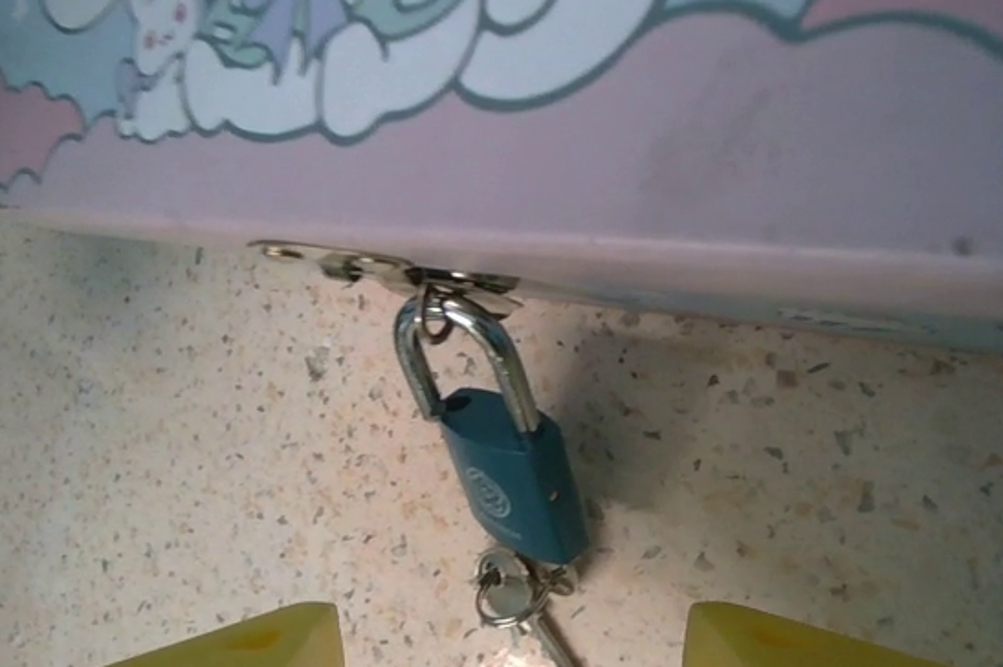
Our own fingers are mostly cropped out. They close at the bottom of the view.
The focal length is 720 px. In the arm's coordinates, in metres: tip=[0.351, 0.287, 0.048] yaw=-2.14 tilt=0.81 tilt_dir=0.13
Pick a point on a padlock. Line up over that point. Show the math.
Padlock: at (508, 455)
Where the gripper would land: (636, 594)
Offset right in the image ≈ -0.006 m
Offset up in the image ≈ 0.023 m
Image right, in the arm's axes = (cos(yaw), sin(yaw)) = (cos(-2.14), sin(-2.14)) = (-0.539, -0.842)
Image up, in the arm's axes = (-sin(yaw), cos(yaw)) = (0.842, -0.539)
Move = offset right × image right + offset up × image up = -0.006 × (-0.539, -0.842) + 0.023 × (0.842, -0.539) = (0.023, -0.007) m
Goal = tip + move = (0.351, 0.287) + (0.023, -0.007) = (0.374, 0.280) m
Length of the move = √(0.023² + (-0.007)²) = 0.024 m
Lined up before the move (within 0.02 m)? 0.024 ≥ 0.02, so no
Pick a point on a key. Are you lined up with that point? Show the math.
Key: at (512, 601)
Where the gripper would land: (636, 594)
Offset right in the image ≈ -0.025 m
Offset up in the image ≈ -0.004 m
Image right, in the arm's axes = (cos(yaw), sin(yaw)) = (cos(-2.14), sin(-2.14)) = (-0.539, -0.842)
Image up, in the arm's axes = (-sin(yaw), cos(yaw)) = (0.842, -0.539)
Move = offset right × image right + offset up × image up = -0.025 × (-0.539, -0.842) + (-0.004) × (0.842, -0.539) = (0.010, 0.023) m
Goal = tip + move = (0.351, 0.287) + (0.010, 0.023) = (0.361, 0.310) m
Length of the move = √(0.010² + 0.023²) = 0.025 m
Lined up (within 0.02 m)? 0.025 ≥ 0.02, so no
